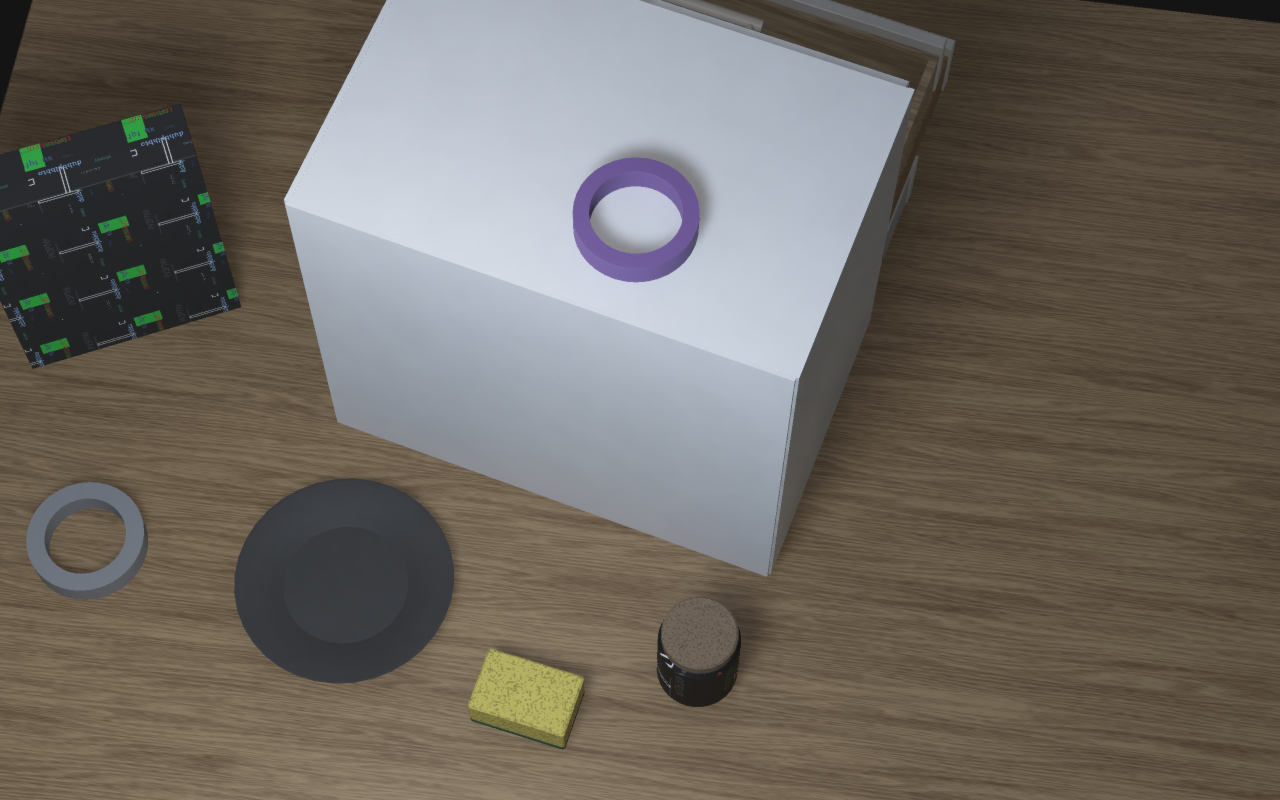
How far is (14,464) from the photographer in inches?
95.70

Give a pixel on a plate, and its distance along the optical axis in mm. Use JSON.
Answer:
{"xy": [344, 581], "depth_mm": 2377}

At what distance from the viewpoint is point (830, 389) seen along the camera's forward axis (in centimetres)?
232.8

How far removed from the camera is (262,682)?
2.34 metres

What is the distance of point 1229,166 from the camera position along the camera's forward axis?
2.58 meters

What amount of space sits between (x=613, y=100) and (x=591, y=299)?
0.19m

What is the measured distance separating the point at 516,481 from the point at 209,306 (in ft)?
1.16

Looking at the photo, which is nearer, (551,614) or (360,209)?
(360,209)

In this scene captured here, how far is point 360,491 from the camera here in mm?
2404

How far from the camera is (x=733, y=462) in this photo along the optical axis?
7.170 ft

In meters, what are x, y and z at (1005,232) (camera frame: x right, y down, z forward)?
(0.367, -0.168, 2.547)

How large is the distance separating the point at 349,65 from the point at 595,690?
72.7 centimetres

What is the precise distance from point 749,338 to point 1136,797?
0.61 meters

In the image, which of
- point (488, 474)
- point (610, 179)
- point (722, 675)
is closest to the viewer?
point (610, 179)

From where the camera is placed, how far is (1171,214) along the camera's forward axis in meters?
2.56

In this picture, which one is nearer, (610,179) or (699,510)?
(610,179)

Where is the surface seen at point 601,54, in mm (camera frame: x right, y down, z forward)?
(-32, -291, 2135)

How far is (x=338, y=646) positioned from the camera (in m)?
2.35
